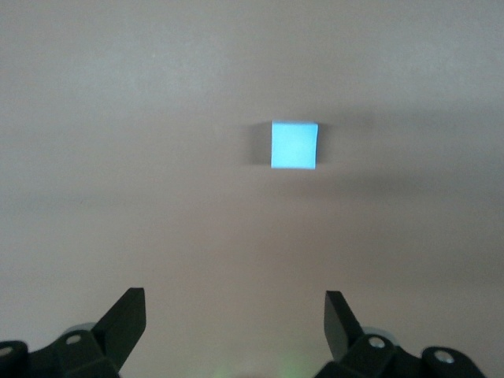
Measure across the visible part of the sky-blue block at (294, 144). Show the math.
Physical size ~ 5.9 cm
Edges: (272, 144), (316, 145)
Size in pixels = sqrt((316 - 272)**2 + (145 - 144)**2) = 44 px
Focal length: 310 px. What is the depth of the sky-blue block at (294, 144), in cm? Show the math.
Depth = focal length * physical size / size in pixels = 310 * 5.9 / 44 = 41.6 cm
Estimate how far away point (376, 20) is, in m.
0.41
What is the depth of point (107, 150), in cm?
48.3
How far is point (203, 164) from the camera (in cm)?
48.4
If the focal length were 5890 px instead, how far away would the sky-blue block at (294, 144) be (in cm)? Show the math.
Depth = focal length * physical size / size in pixels = 5890 * 5.9 / 44 = 789.8 cm
